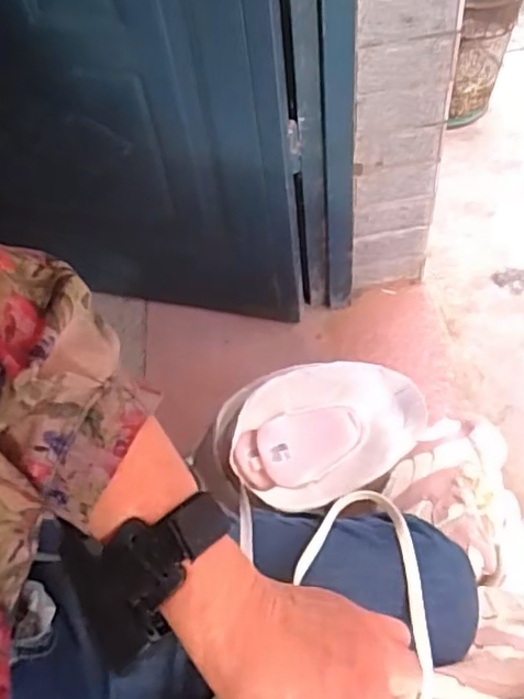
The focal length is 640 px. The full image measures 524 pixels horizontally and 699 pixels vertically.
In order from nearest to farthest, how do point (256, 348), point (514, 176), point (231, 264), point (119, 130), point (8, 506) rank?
point (8, 506)
point (119, 130)
point (231, 264)
point (256, 348)
point (514, 176)

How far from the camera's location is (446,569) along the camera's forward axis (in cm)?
42.4

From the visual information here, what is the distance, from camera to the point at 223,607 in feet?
0.95

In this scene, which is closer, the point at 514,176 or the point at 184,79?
the point at 184,79

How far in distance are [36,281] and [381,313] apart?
2.765ft

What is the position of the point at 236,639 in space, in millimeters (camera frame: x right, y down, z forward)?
(-10, 124, 288)

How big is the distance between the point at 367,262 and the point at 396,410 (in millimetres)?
398

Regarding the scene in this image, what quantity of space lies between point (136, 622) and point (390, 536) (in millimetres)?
194

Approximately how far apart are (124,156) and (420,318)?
21.41 inches

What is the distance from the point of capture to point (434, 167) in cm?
93.3

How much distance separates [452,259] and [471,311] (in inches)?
5.50

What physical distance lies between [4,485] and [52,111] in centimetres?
68.8

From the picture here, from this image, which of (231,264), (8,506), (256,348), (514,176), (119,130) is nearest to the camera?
(8,506)

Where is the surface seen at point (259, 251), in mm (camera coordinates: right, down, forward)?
(-2, -150, 956)

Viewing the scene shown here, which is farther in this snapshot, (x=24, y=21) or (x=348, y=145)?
(x=348, y=145)

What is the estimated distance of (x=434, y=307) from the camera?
1.10 metres

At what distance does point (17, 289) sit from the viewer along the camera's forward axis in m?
0.30

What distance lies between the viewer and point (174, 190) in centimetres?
89.3

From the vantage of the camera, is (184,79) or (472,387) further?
(472,387)

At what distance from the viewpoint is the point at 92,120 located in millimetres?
842

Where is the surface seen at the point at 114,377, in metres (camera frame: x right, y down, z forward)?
(-0.069, 0.012, 0.310)

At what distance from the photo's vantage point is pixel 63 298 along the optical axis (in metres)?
0.30

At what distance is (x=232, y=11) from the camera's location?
0.66 metres
